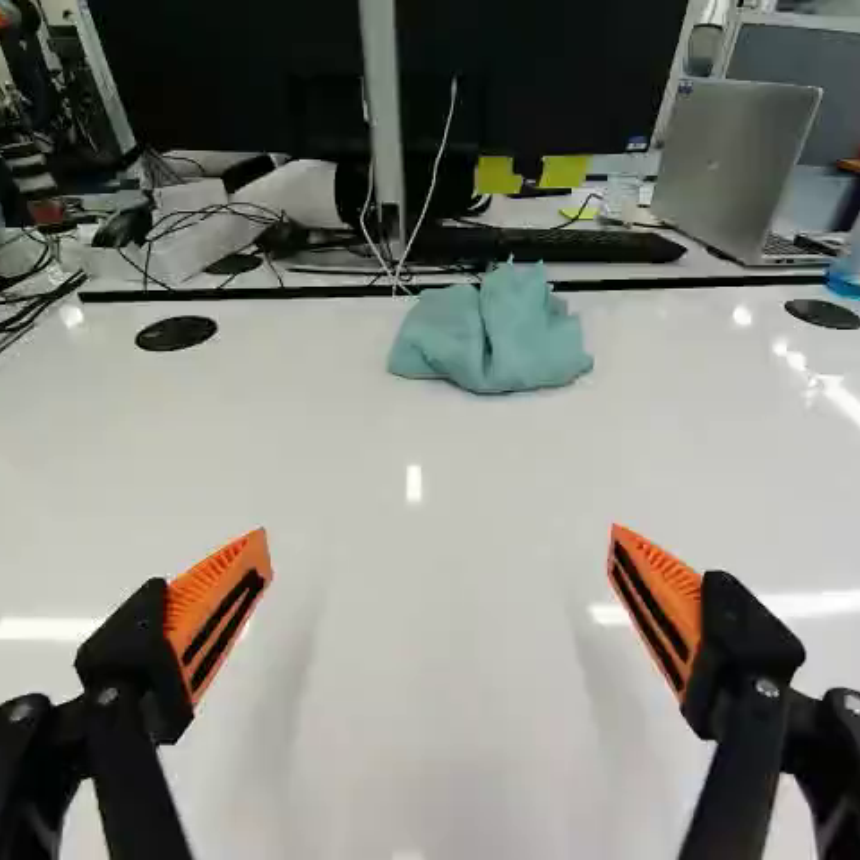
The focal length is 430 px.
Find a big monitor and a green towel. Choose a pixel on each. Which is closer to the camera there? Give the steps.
Big monitor: pixel (567, 70), depth ≈ 57.1 cm
Green towel: pixel (493, 334), depth ≈ 45.5 cm
Compare the depths: 45.5 < 57.1
Closer to the camera: green towel
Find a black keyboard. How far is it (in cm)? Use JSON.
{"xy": [567, 246], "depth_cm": 66.1}
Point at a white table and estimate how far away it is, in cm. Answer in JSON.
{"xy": [405, 536], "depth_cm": 29.0}
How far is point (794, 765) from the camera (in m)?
0.105
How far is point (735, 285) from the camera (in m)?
0.647
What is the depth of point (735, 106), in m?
0.624
